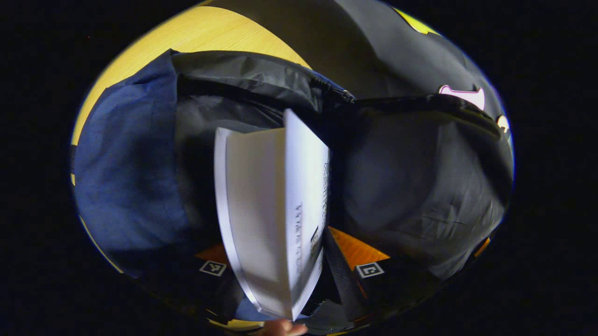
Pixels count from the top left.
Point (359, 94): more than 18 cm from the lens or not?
Yep
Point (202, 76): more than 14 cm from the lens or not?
Nope
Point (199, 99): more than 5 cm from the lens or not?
Yep
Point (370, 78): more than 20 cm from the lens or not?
Yep
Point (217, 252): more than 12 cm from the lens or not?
Nope
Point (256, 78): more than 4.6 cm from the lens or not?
Yep
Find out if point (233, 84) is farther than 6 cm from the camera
Yep
